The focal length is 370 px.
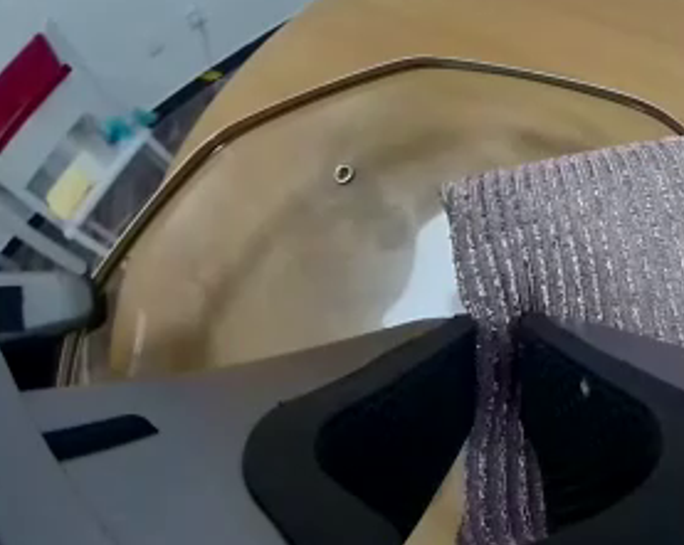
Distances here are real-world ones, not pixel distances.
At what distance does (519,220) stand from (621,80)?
6.69 inches

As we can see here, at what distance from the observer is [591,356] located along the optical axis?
0.07 m

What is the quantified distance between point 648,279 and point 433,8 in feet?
1.07

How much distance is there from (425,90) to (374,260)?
0.435ft

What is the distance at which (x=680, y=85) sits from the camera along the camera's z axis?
5.65 inches

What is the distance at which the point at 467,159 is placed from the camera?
203 mm

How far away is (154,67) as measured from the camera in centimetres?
184.7

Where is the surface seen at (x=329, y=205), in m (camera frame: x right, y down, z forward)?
(-0.009, -0.040, 0.240)

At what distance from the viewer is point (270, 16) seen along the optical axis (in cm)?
174.9

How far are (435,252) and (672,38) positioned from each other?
0.23m

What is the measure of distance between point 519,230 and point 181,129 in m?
2.11

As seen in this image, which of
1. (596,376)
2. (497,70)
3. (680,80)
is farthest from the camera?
(497,70)

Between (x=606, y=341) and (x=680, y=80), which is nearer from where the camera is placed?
(x=606, y=341)

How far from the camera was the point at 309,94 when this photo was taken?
303 mm

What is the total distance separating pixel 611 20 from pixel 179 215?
380mm

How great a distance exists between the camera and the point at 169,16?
64.84 inches

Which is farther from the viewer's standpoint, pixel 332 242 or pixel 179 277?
pixel 179 277

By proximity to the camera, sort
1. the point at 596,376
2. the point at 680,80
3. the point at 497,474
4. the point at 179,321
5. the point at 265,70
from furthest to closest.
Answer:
the point at 265,70 → the point at 179,321 → the point at 680,80 → the point at 497,474 → the point at 596,376

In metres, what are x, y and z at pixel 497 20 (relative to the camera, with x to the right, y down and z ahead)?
(0.118, -0.207, 0.243)

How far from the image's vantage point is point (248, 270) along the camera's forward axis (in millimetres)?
252

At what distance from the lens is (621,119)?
0.523 feet

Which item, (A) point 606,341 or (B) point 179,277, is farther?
(B) point 179,277

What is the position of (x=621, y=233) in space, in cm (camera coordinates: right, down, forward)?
(7.9, -0.7, 8.9)
